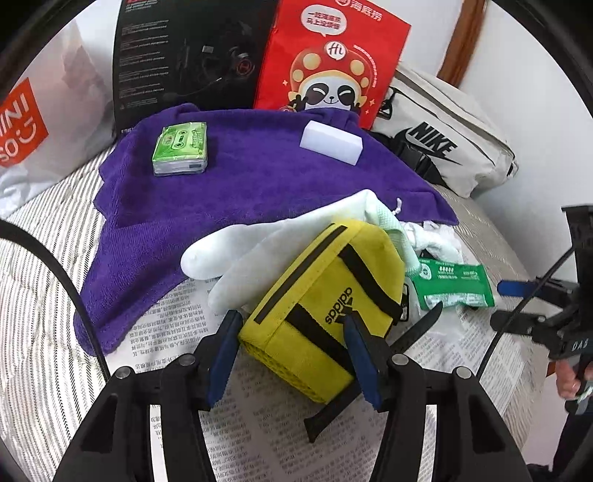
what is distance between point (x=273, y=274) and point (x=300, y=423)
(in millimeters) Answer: 86 mm
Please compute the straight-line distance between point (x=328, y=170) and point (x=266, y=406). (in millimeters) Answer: 248 mm
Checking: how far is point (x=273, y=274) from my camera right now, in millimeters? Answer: 125 mm
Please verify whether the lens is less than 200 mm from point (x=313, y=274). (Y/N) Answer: Y
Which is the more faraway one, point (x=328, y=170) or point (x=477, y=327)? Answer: Point (x=328, y=170)
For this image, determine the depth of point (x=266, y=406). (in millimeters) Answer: 104 mm
